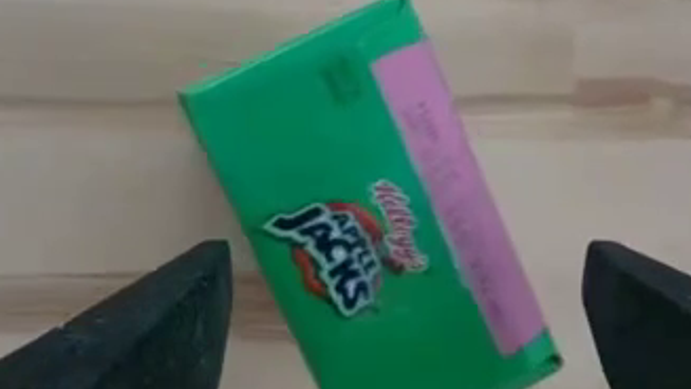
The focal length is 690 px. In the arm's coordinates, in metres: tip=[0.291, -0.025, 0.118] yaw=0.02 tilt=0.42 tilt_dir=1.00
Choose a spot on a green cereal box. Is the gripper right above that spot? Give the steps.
Green cereal box: at (326, 123)
Spot straight below the gripper: (405, 266)
Gap right in the picture: about -0.013 m
Gap up in the picture: about 0.023 m
Picture right, in the arm's axes = (cos(yaw), sin(yaw)) = (cos(0.02), sin(0.02)) = (1.000, 0.020)
Picture up, in the arm's axes = (-sin(yaw), cos(yaw)) = (-0.020, 1.000)
Move = gap right * picture right + gap up * picture up = -0.013 * (1.000, 0.020) + 0.023 * (-0.020, 1.000) = (-0.013, 0.023) m
Target = tip + move = (0.291, -0.025) + (-0.013, 0.023) = (0.278, -0.002) m
Length of the move = sqrt((-0.013)^2 + 0.023^2) = 0.026 m
Lined up (within 0.02 m)? 0.026 >= 0.02, so no
